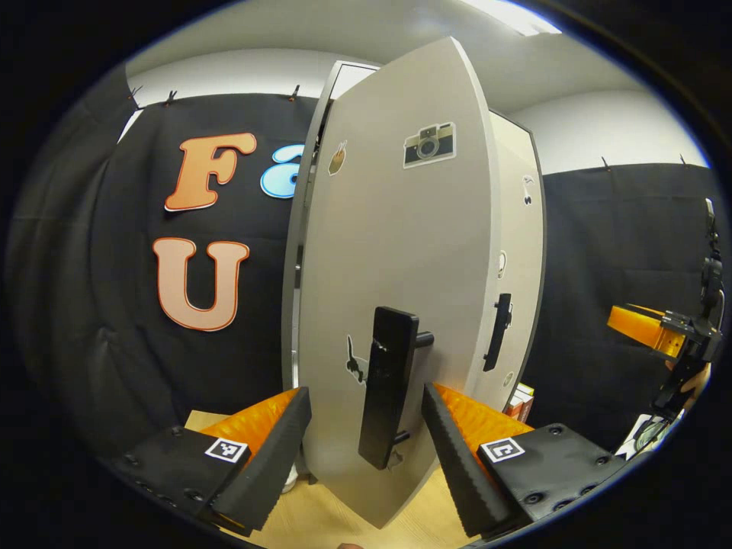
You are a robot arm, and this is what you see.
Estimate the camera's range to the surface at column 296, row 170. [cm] 65.0 cm
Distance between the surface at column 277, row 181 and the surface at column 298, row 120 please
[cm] 28.5 cm
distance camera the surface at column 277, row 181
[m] 0.636 m
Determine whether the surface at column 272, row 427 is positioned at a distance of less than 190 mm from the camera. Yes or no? Yes
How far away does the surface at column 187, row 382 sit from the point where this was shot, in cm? 57.5 cm
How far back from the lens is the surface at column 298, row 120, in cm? 65.0 cm
